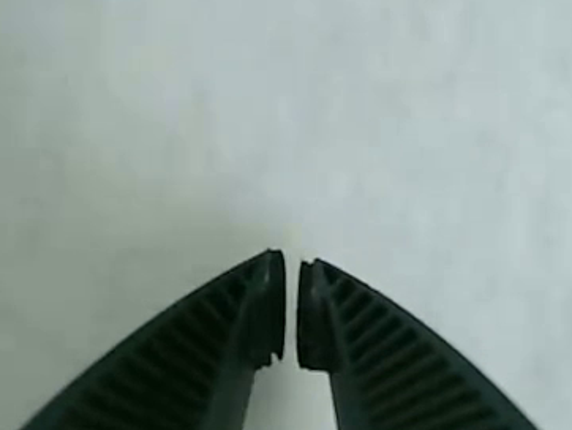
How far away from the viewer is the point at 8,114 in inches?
5.76

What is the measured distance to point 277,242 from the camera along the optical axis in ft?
0.470

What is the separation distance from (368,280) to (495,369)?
0.096 ft

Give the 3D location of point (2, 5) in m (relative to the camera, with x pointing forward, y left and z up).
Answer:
(0.146, 0.058, 0.043)

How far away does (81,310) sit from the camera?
0.145m

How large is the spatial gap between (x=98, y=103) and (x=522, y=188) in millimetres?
86

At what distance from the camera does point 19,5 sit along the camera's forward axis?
146mm

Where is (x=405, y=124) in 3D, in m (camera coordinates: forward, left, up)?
(0.140, -0.024, 0.018)

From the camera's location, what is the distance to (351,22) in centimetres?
14.2

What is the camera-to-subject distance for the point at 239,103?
14.4 cm

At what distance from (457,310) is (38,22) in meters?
0.101

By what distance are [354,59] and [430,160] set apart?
0.083 ft

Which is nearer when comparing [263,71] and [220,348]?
[220,348]

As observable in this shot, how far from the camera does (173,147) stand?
14.5 centimetres

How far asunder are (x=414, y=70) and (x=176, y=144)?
0.050 meters

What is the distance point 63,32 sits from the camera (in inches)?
5.75

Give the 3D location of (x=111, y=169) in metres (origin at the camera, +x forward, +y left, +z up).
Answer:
(0.145, 0.035, 0.009)

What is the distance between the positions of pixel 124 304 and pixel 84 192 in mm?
24

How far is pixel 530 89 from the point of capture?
0.140 m

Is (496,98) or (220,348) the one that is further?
(496,98)

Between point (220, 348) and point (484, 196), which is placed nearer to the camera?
point (220, 348)
